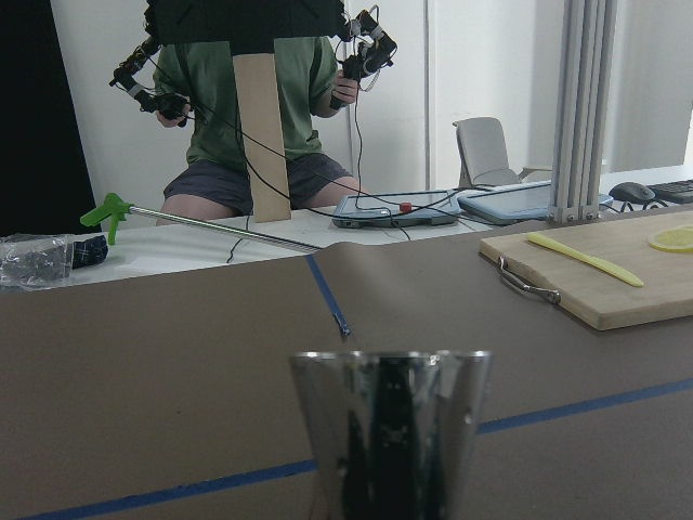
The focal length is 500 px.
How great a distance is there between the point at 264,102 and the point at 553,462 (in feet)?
3.499

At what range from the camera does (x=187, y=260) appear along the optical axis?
1.027 m

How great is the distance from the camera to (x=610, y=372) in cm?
38.2

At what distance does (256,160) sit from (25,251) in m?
0.535

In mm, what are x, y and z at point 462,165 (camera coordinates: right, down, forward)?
(495, -418, 2154)

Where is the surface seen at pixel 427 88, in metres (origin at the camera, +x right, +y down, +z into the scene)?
(0.417, -0.909, 2.623)

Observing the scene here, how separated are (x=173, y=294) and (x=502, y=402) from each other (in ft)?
1.295

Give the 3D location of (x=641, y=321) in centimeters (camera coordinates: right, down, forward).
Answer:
(26.1, 5.2, 44.5)

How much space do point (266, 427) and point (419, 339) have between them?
0.164 meters

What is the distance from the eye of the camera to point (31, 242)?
0.906 metres

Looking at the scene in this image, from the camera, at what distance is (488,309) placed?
0.497 metres

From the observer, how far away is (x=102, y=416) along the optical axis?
1.230ft

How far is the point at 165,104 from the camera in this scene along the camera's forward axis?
53.99 inches

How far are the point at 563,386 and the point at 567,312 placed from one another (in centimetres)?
12.9

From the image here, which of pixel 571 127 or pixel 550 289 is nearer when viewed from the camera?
pixel 550 289

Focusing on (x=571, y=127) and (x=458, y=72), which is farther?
(x=458, y=72)

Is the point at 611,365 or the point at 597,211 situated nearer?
the point at 611,365

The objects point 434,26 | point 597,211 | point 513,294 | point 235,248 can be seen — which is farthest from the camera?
point 434,26

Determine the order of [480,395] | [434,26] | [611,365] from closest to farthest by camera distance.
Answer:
[480,395], [611,365], [434,26]

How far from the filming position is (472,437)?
24.0cm

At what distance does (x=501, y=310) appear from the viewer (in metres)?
0.492

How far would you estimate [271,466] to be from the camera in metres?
0.314

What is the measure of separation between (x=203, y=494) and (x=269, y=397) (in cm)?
9.8
